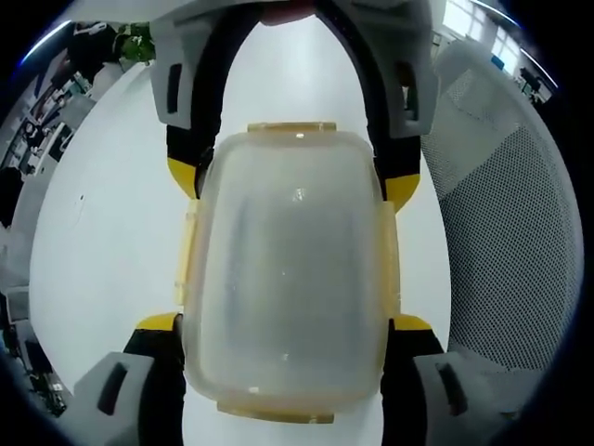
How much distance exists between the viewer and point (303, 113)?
232mm

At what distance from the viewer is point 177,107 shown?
0.224ft

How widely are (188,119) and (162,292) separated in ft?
0.569

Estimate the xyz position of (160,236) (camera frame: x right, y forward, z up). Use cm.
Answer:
(-15.0, 18.6, -1.4)

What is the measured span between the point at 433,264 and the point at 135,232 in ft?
1.124

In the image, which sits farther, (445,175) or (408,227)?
(445,175)

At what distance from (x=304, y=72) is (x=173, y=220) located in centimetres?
32.3

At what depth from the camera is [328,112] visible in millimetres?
230

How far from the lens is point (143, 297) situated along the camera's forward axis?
0.162 meters

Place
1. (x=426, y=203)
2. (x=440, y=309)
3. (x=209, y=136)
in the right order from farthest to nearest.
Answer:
(x=426, y=203)
(x=440, y=309)
(x=209, y=136)

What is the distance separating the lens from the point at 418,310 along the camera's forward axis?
0.460ft

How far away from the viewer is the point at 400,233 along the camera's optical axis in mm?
167

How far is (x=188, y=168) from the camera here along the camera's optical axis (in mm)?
101

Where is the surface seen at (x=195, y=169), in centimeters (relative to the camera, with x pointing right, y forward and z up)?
(-5.7, 10.2, 3.2)

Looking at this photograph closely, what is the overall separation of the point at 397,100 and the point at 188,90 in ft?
0.283

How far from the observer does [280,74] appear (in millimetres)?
281

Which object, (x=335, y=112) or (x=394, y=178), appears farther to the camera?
(x=335, y=112)
